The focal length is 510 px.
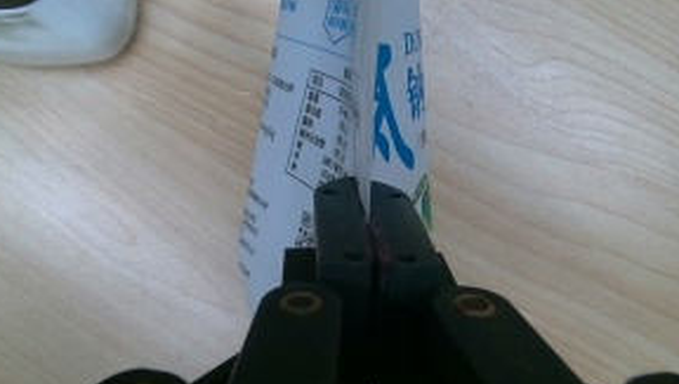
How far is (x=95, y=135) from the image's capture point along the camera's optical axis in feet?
0.673

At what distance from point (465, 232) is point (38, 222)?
0.176 m

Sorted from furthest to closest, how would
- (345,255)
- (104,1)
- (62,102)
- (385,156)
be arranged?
(62,102) → (104,1) → (385,156) → (345,255)

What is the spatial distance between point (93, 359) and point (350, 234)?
0.171 metres

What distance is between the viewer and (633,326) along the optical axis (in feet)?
0.714

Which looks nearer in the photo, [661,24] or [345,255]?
[345,255]

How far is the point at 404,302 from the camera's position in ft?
0.259

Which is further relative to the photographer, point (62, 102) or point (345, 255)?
point (62, 102)

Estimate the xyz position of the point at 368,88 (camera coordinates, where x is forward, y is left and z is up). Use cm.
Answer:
(10.9, -0.6, 2.2)

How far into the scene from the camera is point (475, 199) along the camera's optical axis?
21.4cm

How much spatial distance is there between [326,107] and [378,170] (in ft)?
0.080

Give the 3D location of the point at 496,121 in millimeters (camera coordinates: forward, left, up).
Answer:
(213, -64, 29)

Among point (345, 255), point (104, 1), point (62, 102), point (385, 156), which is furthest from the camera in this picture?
point (62, 102)

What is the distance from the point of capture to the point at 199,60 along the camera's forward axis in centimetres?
20.7

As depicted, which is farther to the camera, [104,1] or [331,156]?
[104,1]

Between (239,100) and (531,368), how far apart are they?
170 mm

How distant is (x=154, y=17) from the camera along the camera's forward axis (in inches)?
8.09

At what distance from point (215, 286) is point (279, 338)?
5.98 inches

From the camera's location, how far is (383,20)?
0.114 metres

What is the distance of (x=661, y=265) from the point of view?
21.8 centimetres

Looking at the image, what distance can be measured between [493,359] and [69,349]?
200mm

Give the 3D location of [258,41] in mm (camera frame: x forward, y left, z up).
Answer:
(208, 33, 61)

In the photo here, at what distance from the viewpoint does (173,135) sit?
20.7 cm
